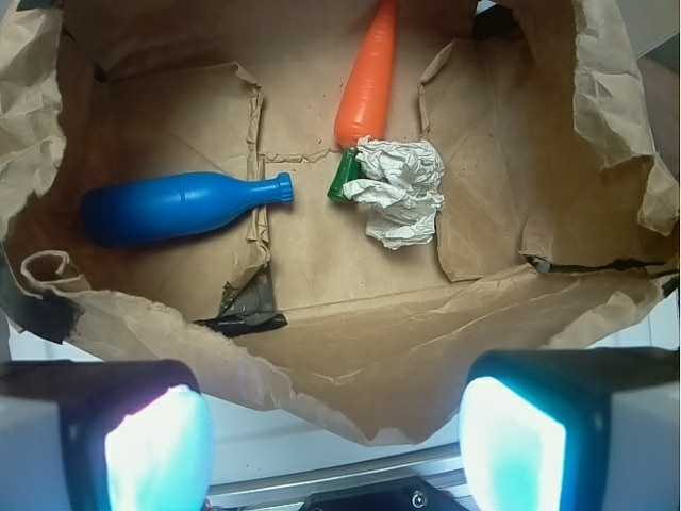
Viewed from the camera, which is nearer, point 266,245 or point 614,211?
point 614,211

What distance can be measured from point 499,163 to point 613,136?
0.098 metres

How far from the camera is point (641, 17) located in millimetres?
179

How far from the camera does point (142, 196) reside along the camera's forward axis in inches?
7.29

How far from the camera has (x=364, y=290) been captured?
8.46 inches

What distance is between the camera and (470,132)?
219 millimetres

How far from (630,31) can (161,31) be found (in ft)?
0.942

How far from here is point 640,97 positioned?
121 millimetres

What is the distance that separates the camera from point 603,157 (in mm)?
130

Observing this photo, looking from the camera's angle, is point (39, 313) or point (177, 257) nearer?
point (39, 313)

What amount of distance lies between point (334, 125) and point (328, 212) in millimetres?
55

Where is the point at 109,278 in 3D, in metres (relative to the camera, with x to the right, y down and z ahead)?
(-0.123, 0.010, 0.196)

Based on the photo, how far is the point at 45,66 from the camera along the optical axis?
0.114 metres

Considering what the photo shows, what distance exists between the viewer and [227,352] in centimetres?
8.7

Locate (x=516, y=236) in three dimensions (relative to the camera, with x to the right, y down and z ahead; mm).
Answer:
(122, -15, 218)

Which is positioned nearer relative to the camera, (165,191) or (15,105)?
(15,105)

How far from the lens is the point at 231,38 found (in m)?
0.207

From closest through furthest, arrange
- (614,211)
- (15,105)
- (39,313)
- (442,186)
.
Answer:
(39,313) < (15,105) < (614,211) < (442,186)

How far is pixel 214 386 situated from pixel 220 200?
0.405 feet

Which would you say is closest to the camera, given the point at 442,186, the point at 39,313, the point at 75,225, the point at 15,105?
the point at 39,313

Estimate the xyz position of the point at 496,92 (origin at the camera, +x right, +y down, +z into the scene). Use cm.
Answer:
(10.9, -10.6, 21.4)

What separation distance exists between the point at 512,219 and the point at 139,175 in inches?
9.20
